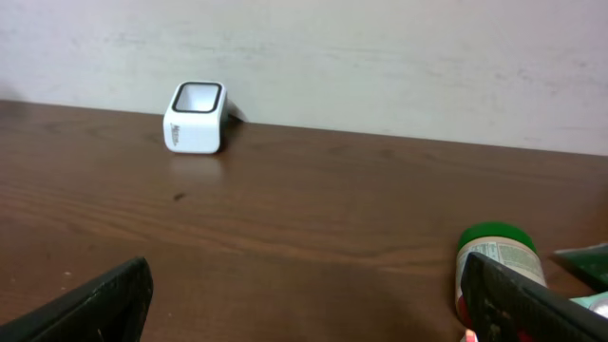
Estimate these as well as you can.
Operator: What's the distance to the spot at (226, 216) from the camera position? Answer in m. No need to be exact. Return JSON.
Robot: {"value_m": 0.38}
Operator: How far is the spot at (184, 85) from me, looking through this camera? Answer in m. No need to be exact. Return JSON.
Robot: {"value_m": 0.54}
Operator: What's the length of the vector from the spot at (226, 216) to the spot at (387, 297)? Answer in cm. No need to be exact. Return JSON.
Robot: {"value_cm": 20}
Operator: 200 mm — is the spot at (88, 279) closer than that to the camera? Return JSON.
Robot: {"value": false}
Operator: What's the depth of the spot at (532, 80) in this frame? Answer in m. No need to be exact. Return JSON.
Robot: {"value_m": 0.54}
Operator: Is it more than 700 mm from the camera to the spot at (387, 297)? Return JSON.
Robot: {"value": false}
